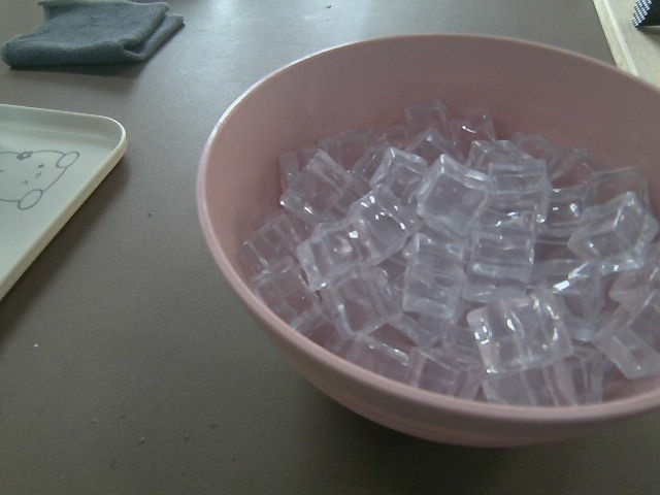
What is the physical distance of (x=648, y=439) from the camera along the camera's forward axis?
201 mm

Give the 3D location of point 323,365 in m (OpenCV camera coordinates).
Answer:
(-0.002, 0.029, 0.121)

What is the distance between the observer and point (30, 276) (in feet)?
0.87

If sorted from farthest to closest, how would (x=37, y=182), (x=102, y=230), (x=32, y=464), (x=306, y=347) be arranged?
(x=37, y=182) → (x=102, y=230) → (x=32, y=464) → (x=306, y=347)

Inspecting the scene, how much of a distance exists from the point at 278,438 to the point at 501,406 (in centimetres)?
12.0

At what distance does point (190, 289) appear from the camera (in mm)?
258

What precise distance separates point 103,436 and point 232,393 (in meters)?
0.06

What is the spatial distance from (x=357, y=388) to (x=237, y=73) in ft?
1.17

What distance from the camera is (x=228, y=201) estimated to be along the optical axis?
0.19 metres

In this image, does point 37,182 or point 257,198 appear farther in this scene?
point 37,182

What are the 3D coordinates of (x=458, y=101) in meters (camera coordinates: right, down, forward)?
(0.068, -0.079, 0.255)

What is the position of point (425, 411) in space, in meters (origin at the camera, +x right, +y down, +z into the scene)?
(0.023, 0.039, 0.115)

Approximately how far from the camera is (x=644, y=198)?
19.8 cm

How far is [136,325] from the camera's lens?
24.3 centimetres

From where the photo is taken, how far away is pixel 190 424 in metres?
0.21

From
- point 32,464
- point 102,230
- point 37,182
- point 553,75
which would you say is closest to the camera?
point 32,464

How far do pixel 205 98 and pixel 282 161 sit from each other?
0.19 metres

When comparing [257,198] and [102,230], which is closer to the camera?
[257,198]

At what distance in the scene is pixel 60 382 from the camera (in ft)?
0.73

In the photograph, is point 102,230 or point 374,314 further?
point 102,230

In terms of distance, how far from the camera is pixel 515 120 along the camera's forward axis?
9.69 inches

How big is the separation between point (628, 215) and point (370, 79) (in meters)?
0.14

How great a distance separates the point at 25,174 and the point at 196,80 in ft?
0.51
